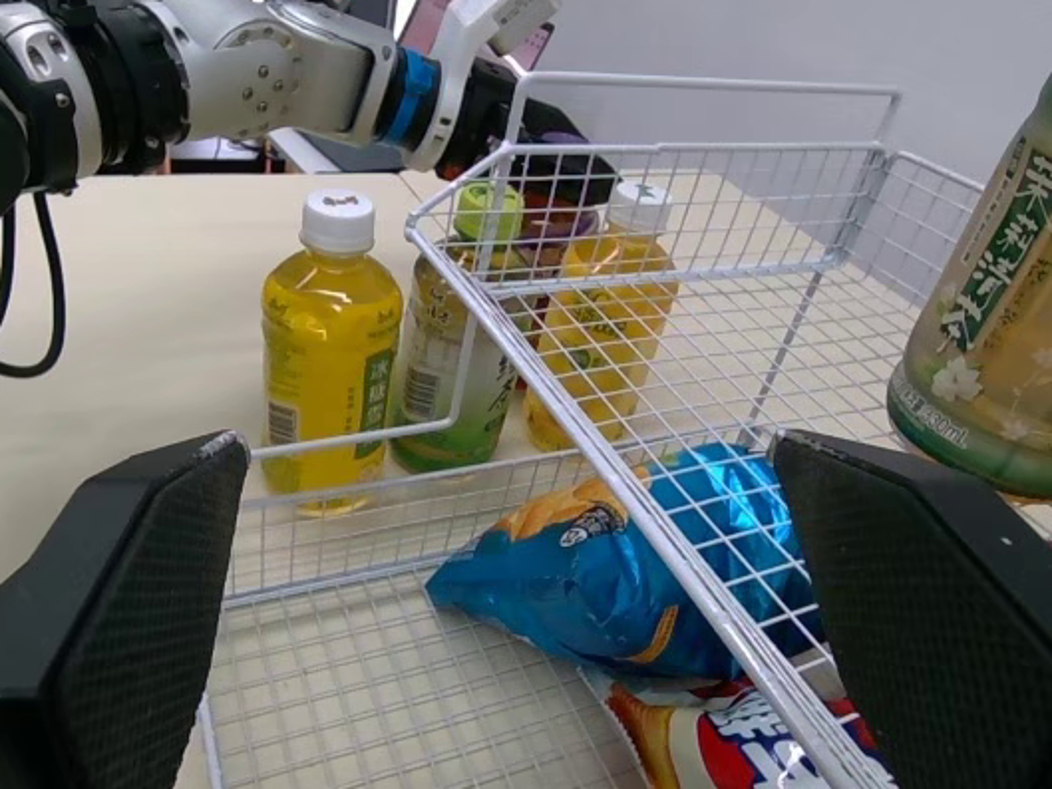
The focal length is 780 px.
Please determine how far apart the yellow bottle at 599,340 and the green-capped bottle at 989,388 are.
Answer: 0.213 m.
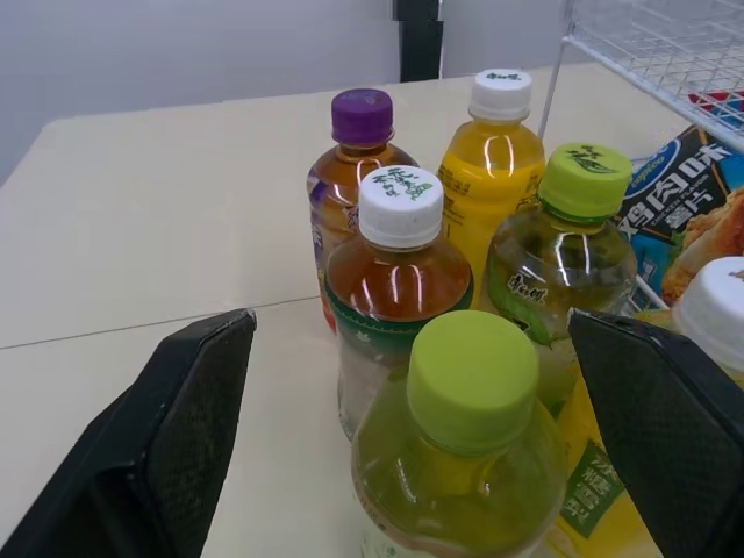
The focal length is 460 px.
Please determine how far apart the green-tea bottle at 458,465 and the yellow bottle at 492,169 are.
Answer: 0.160 m.
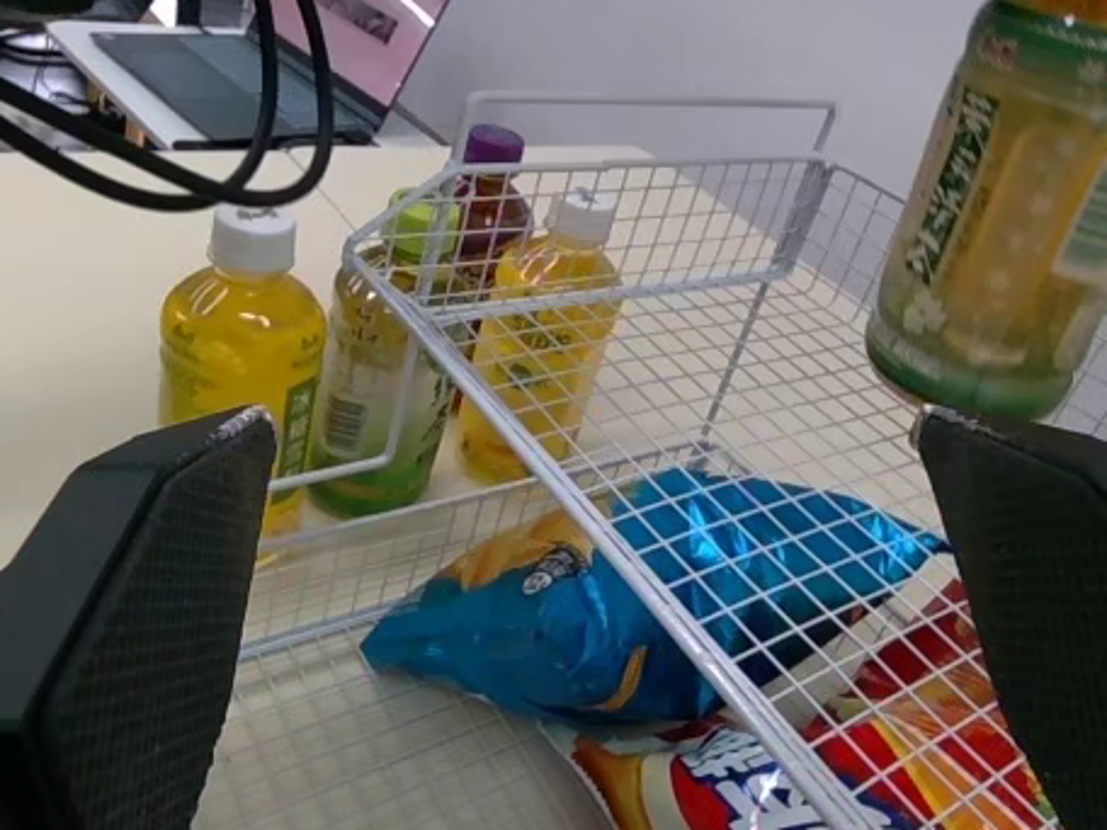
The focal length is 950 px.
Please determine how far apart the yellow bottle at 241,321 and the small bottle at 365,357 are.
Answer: 0.066 m.
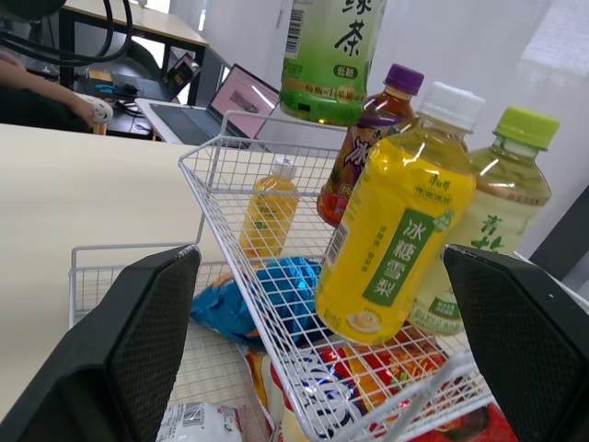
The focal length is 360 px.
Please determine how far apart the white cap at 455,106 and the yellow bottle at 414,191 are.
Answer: 0.048 m.
